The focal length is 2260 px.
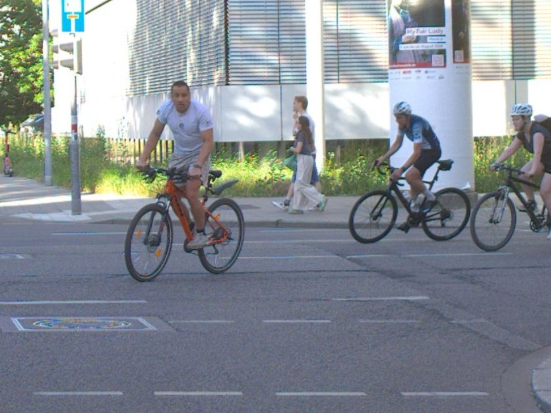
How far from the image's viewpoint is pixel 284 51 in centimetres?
4718

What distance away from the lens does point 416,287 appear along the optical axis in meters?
19.8

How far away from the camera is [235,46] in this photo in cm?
4872

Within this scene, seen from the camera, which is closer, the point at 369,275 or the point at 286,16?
the point at 369,275

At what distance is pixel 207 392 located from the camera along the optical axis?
12956 millimetres

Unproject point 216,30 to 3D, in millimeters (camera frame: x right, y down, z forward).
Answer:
(-1346, -3970, 51405)

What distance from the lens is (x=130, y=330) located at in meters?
16.3

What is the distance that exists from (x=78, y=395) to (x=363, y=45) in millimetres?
35077

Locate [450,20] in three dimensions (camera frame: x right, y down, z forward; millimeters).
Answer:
(2789, -2952, 36286)

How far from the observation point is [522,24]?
1889 inches

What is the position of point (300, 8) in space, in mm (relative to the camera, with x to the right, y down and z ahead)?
(530, -4097, 47211)

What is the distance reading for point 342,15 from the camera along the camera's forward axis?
142ft

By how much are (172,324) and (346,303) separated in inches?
86.0

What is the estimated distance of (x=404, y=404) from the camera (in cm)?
1264

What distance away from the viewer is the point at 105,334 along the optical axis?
16.1 m

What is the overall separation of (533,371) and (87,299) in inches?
223

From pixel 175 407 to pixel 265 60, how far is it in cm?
3506

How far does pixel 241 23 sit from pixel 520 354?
32.7 m

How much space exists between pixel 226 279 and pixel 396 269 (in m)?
2.16
